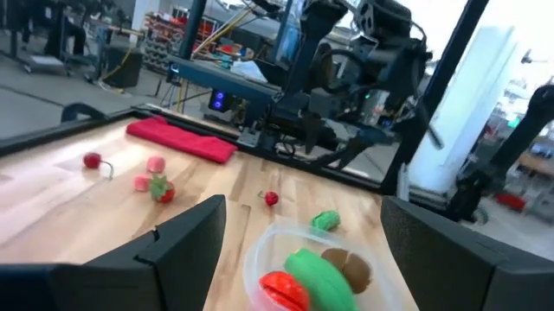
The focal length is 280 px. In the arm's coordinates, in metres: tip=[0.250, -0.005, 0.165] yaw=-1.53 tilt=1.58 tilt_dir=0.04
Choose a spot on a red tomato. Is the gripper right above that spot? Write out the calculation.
Red tomato: pixel (286, 290)
Where the gripper would land: below the image
Gap right in the image ≈ 0.046 m
Gap up in the image ≈ 0.116 m
Image right, in the arm's axes = (cos(yaw), sin(yaw)) = (cos(-1.53), sin(-1.53)) = (0.041, -0.999)
Image up, in the arm's axes = (-sin(yaw), cos(yaw)) = (0.999, 0.041)
Move = gap right × image right + gap up × image up = 0.046 × (0.041, -0.999) + 0.116 × (0.999, 0.041) = (0.118, -0.041) m
New position = tip + move = (0.250, -0.005) + (0.118, -0.041) = (0.368, -0.046) m
Length of the move = √(0.118² + (-0.041)²) = 0.125 m
Lined up (within 0.02 m)? 0.125 ≥ 0.02, so no
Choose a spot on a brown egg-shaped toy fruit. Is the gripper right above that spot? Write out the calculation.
Brown egg-shaped toy fruit: pixel (351, 264)
Where the gripper would land: below the image
Gap right in the image ≈ 0.138 m
Gap up in the image ≈ 0.194 m
Image right, in the arm's axes = (cos(yaw), sin(yaw)) = (cos(-1.53), sin(-1.53)) = (0.041, -0.999)
Image up, in the arm's axes = (-sin(yaw), cos(yaw)) = (0.999, 0.041)
Move = gap right × image right + gap up × image up = 0.138 × (0.041, -0.999) + 0.194 × (0.999, 0.041) = (0.199, -0.130) m
New position = tip + move = (0.250, -0.005) + (0.199, -0.130) = (0.449, -0.135) m
Length of the move = √(0.199² + (-0.130)²) = 0.238 m
Lined up (within 0.02 m)? 0.238 ≥ 0.02, so no
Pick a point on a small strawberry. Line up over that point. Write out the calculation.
Small strawberry: pixel (162, 189)
Where the gripper would land: below the image
Gap right in the image ≈ -0.143 m
Gap up in the image ≈ 0.307 m
Image right, in the arm's axes = (cos(yaw), sin(yaw)) = (cos(-1.53), sin(-1.53)) = (0.041, -0.999)
Image up, in the arm's axes = (-sin(yaw), cos(yaw)) = (0.999, 0.041)
Move = gap right × image right + gap up × image up = -0.143 × (0.041, -0.999) + 0.307 × (0.999, 0.041) = (0.301, 0.155) m
New position = tip + move = (0.250, -0.005) + (0.301, 0.155) = (0.551, 0.150) m
Length of the move = √(0.301² + 0.155²) = 0.339 m
Already lined up (within 0.02 m)? 0.339 ≥ 0.02, so no
